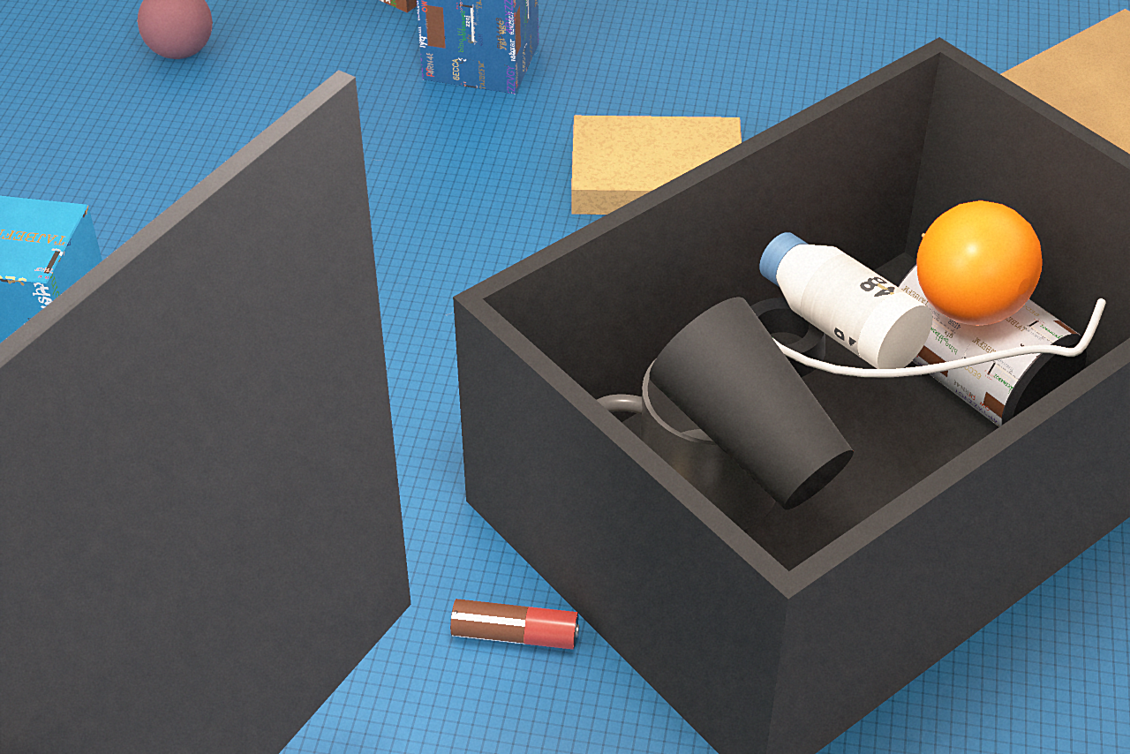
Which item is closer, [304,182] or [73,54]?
[304,182]

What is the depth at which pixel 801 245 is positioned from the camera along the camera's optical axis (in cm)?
103.7

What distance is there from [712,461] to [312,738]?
26.9cm

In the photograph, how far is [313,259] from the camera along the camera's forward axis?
2.266 feet

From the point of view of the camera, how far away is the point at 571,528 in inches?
38.60

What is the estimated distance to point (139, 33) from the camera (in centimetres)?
142.7

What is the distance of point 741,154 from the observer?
104.8cm

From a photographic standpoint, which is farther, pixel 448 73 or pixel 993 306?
pixel 448 73

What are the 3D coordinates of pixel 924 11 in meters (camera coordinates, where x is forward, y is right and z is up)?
(1.444, 0.290, 0.294)

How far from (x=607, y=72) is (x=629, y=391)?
368 mm

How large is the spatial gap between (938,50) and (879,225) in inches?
5.10

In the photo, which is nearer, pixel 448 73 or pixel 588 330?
pixel 588 330

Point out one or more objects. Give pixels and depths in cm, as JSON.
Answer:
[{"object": "box", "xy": [639, 155], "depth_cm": 127.9}]

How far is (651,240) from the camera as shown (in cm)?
103.4

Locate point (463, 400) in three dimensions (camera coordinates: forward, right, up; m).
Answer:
(1.019, -0.058, -0.013)

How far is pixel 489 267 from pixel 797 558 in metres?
0.318

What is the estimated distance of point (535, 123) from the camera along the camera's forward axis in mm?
1345

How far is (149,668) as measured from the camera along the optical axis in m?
0.708
